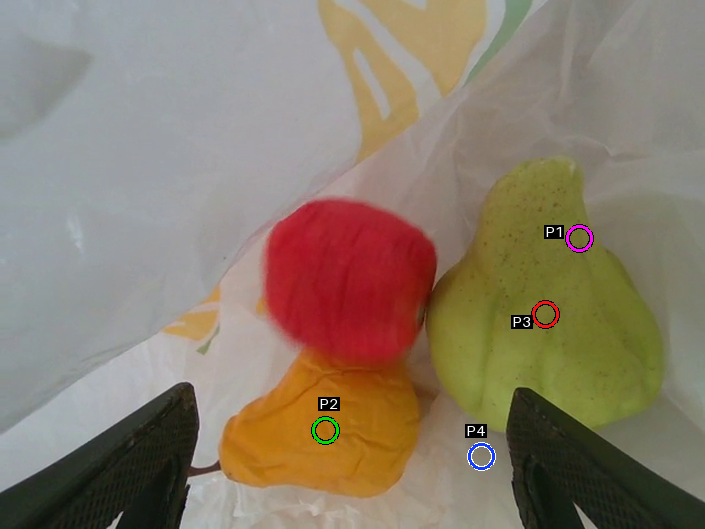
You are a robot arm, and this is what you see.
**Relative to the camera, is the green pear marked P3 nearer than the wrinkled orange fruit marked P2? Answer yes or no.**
Yes.

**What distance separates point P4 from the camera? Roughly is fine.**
Approximately 0.19 m.

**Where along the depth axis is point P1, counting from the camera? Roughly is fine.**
Approximately 0.12 m.

